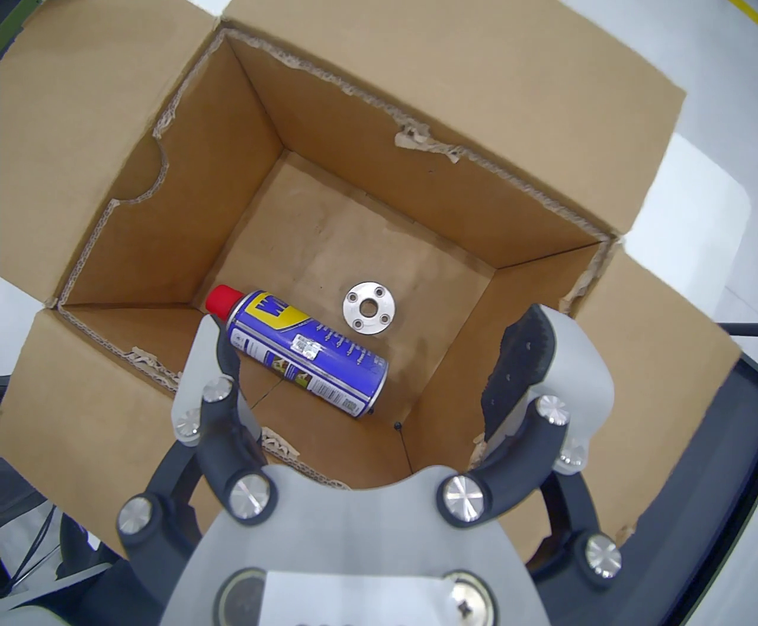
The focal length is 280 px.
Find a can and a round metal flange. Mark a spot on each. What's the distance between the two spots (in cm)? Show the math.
Can: pixel (301, 348), depth ~ 26.3 cm
Round metal flange: pixel (369, 303), depth ~ 31.9 cm
Difference in the image plane ~ 7.6 cm
Depth difference = 31.9 - 26.3 = 5.6 cm
Distance = sqrt(difference in the image plane**2 + depth difference**2) = sqrt(7.6**2 + 5.6**2) = 9.4 cm
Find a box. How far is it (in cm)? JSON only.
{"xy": [472, 157], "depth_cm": 17.7}
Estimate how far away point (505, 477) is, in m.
0.061
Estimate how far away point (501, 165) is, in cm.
17.5
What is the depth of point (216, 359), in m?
0.091
